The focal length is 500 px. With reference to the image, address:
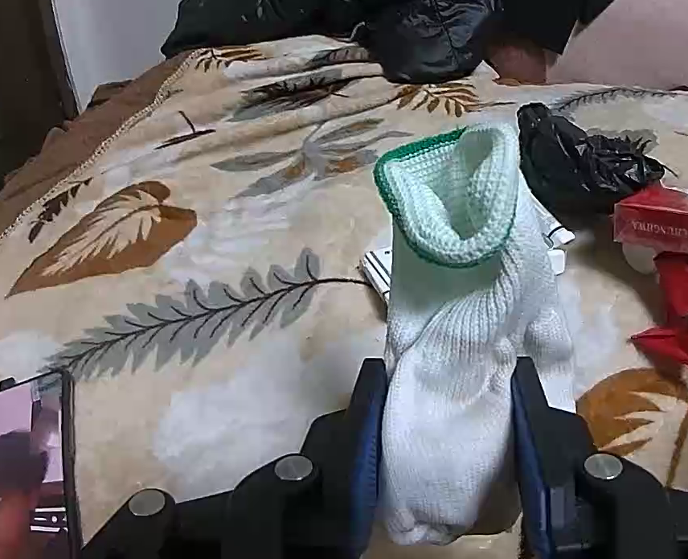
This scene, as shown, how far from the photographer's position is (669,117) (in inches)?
17.17

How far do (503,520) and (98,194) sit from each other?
1.405ft

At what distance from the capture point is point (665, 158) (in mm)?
365

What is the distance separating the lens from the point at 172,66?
62.7 cm

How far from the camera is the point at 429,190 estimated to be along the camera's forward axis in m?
0.108

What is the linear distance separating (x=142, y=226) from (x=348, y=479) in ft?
1.096

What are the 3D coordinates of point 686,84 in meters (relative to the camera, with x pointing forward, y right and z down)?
(0.535, 0.475, -0.276)

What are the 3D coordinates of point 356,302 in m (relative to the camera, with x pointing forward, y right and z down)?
(0.275, 0.007, 0.013)

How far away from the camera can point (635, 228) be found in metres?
0.236

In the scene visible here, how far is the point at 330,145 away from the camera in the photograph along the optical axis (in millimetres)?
444

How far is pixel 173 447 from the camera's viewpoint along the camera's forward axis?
21.7 cm

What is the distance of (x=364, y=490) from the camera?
0.084 meters

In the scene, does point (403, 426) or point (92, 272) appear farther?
point (92, 272)

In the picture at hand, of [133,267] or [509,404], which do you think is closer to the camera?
[509,404]

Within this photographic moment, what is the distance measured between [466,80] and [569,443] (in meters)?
0.533

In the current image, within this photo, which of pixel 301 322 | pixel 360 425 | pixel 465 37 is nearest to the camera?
pixel 360 425

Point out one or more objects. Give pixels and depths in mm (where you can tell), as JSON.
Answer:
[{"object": "phone", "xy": [22, 500]}, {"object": "white knit glove", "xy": [468, 321], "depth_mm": 102}]

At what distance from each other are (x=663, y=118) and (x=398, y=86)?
0.305 meters
